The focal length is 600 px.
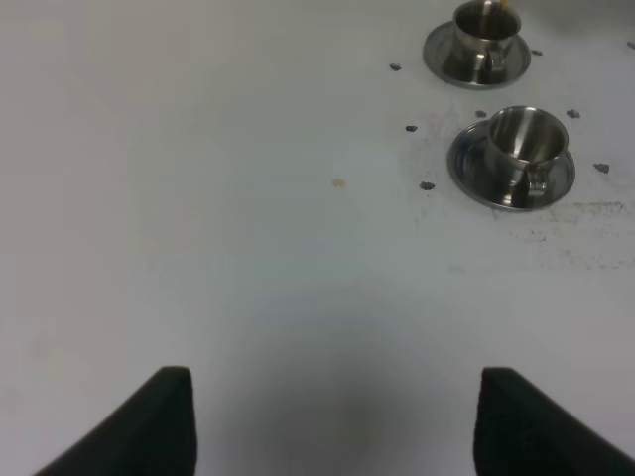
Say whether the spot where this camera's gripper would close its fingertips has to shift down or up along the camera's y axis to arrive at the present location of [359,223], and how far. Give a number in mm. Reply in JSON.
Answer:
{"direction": "up", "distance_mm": 44}

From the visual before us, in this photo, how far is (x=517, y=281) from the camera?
42.1cm

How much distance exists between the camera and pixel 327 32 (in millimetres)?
574

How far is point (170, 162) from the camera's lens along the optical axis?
0.48m

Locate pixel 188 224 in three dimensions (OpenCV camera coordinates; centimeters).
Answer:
(-10.0, -1.3, 44.6)

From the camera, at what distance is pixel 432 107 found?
51.8 cm

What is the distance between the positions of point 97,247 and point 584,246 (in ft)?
1.15

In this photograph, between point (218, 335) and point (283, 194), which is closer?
point (218, 335)

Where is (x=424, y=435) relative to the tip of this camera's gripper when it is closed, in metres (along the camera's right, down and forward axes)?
(0.057, 0.085, 0.237)

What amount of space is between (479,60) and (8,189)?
0.40m

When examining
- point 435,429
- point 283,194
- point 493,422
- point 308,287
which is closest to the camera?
point 493,422

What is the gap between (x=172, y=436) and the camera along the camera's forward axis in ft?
0.34

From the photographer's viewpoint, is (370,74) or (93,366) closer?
(93,366)

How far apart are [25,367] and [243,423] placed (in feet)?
0.47

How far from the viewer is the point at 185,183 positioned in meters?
0.47

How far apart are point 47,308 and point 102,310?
0.121 feet

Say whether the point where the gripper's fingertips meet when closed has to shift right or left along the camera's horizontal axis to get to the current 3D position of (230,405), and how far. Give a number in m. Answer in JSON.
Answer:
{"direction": "left", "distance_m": 0.060}

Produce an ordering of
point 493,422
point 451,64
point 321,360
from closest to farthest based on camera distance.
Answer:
1. point 493,422
2. point 321,360
3. point 451,64

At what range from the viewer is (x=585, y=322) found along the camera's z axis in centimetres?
40.3

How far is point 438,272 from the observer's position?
1.393ft

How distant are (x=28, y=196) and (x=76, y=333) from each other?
0.423 feet

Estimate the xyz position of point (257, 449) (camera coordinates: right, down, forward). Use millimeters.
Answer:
(-38, 122, 355)

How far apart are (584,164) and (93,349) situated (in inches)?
15.33

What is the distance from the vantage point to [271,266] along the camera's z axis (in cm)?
42.6

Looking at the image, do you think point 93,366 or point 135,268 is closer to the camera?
point 93,366

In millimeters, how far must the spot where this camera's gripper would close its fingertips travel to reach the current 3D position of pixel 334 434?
252

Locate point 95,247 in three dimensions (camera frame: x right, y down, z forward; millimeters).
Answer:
(-163, 4, 434)
